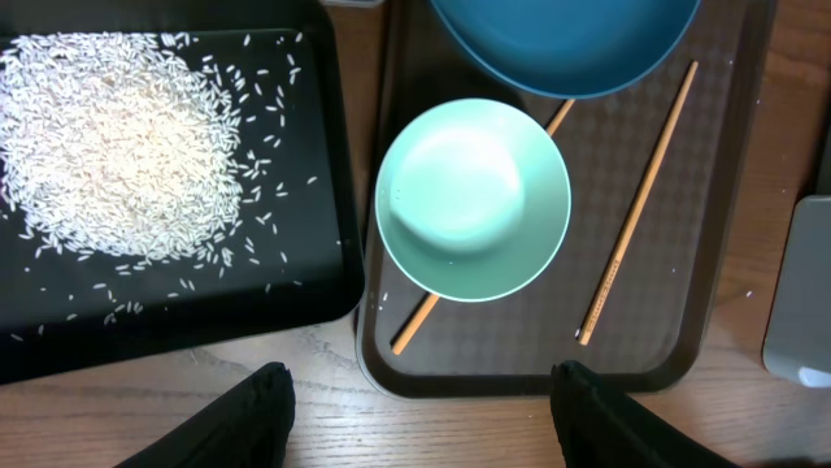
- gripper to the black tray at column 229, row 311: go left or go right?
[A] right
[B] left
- B
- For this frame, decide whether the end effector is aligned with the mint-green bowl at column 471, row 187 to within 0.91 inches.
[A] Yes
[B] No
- B
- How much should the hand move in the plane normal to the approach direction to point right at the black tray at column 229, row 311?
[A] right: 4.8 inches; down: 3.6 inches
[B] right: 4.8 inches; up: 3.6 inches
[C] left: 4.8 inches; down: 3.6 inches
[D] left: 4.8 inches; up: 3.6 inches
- C
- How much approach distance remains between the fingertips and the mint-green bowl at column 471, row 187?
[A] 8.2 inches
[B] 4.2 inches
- A
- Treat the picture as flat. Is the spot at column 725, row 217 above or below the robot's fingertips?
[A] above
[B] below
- A
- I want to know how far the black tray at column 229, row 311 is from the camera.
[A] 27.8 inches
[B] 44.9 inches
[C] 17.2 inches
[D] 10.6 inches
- D
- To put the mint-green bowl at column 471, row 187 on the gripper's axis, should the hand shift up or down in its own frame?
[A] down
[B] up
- A
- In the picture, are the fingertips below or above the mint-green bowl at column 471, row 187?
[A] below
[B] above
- A
